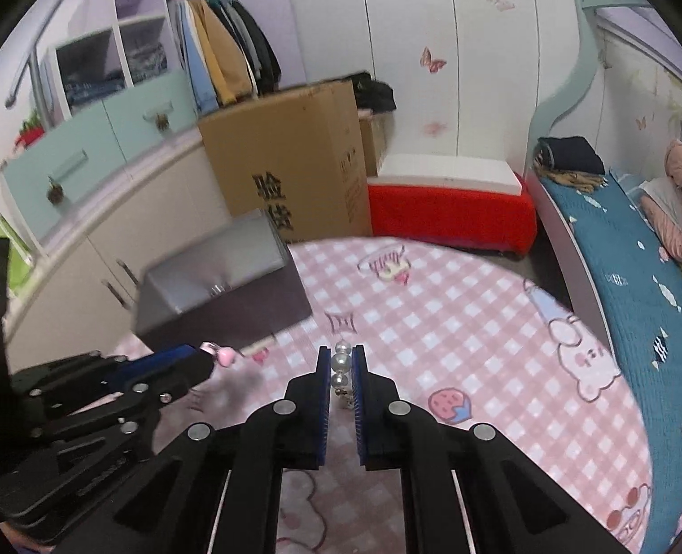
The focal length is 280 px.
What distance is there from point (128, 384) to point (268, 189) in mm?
830

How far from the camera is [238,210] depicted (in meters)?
0.946

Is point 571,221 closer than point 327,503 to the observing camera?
No

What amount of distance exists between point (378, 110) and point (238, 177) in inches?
25.20

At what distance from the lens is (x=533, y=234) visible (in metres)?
1.023

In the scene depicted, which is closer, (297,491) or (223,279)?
(297,491)

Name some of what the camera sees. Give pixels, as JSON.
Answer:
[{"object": "pearl chain", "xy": [342, 364]}]

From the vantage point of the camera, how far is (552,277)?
1.038 meters

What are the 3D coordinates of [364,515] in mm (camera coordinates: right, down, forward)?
(14, 143, 121)

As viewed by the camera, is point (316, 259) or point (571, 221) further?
point (571, 221)

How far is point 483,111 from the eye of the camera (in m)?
1.024

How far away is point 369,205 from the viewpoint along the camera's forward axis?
1.191 m

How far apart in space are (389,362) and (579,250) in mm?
861

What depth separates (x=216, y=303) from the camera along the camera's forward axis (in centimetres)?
18.7

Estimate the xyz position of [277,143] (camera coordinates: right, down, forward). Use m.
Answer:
(-0.180, -0.379, 0.710)

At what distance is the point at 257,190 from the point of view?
2.813 ft

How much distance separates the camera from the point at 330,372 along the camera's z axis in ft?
0.343

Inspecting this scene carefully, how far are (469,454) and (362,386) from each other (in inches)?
1.74
